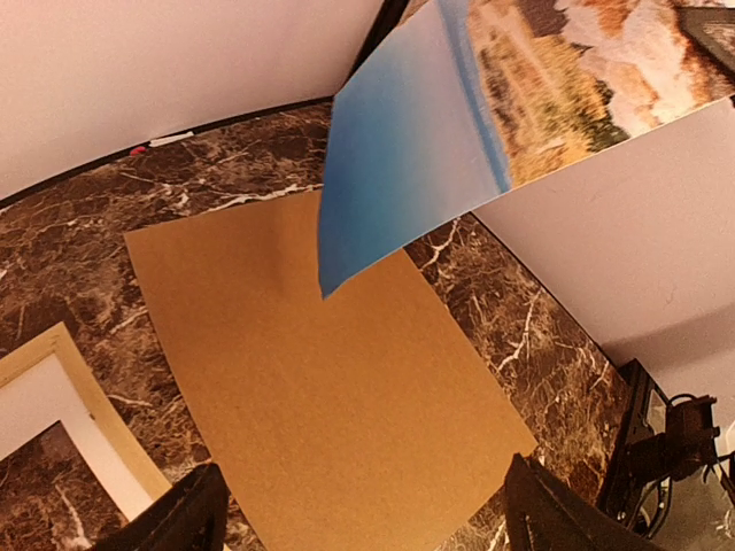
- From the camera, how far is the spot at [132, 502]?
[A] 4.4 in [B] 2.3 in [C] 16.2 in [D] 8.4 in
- [D] 8.4 in
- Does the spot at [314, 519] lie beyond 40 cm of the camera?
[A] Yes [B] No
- [B] No
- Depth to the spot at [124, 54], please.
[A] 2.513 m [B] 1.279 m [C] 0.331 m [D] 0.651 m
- [C] 0.331 m
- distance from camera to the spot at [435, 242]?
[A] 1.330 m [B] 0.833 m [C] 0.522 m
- [C] 0.522 m
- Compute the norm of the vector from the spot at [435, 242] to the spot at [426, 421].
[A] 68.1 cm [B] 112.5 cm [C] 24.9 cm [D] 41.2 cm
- [C] 24.9 cm
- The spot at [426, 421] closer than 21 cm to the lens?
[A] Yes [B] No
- [B] No
